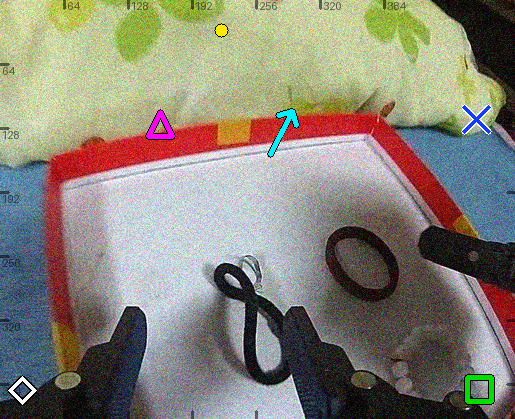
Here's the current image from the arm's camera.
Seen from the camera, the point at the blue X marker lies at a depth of 14.5 inches.
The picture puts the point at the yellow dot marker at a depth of 8.4 inches.
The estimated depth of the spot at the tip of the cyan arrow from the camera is 10.4 inches.
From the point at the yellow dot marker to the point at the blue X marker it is 13.5 inches.
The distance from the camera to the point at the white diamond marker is 4.8 inches.
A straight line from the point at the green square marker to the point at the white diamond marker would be 10.7 inches long.
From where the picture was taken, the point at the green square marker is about 6.7 inches away.
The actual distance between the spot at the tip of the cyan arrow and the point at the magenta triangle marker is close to 4.1 inches.
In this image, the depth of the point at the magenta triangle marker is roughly 9.1 inches.
